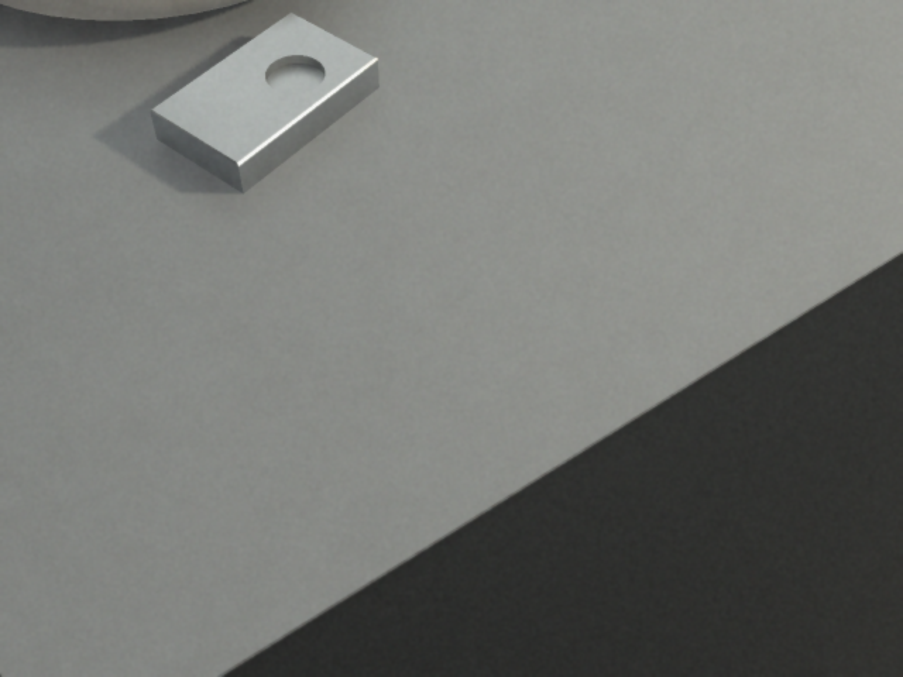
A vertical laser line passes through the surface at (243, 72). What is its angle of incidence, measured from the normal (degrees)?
0 degrees
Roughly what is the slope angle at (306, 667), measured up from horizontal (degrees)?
0 degrees
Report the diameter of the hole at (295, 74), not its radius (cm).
1.9 cm
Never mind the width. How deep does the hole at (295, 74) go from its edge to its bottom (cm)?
0.3 cm
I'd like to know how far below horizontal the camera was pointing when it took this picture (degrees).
52 degrees
